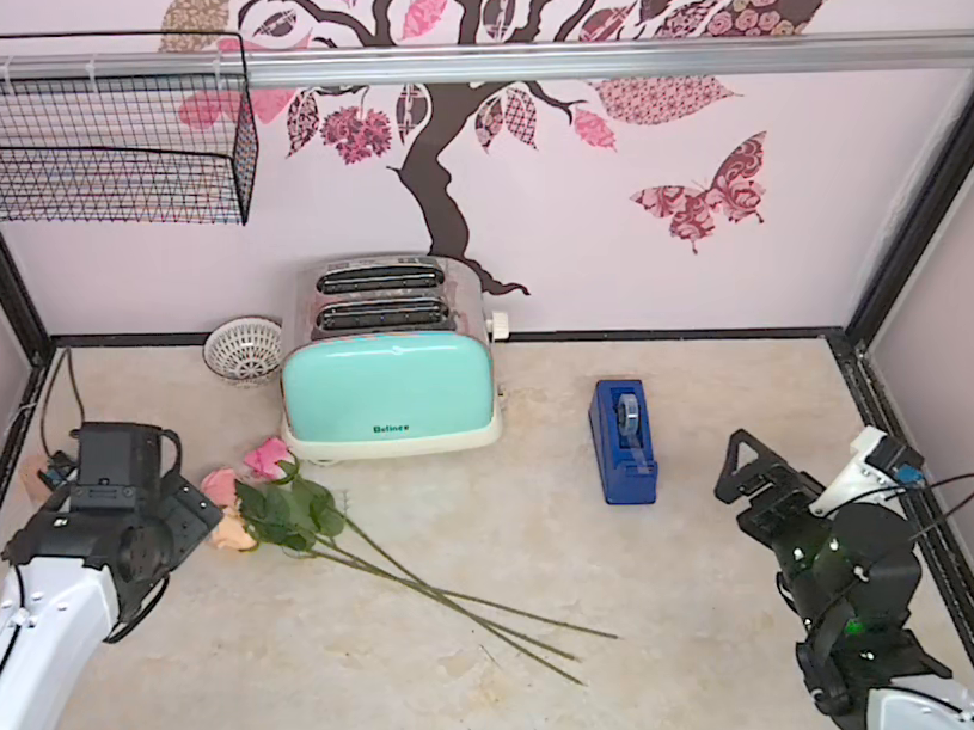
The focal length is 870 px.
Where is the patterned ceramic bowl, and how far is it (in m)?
(242, 348), 1.190 m
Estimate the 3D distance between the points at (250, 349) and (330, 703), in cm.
51.2
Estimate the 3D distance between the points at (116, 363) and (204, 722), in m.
0.548
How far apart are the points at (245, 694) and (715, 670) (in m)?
0.498
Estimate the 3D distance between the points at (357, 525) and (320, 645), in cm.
15.6
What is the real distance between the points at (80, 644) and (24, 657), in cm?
4.6
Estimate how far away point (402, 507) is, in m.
1.047
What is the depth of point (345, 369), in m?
1.002
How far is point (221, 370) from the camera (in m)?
1.165
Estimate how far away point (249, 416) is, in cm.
114.8
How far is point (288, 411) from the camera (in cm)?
104.0
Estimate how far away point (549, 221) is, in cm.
115.5
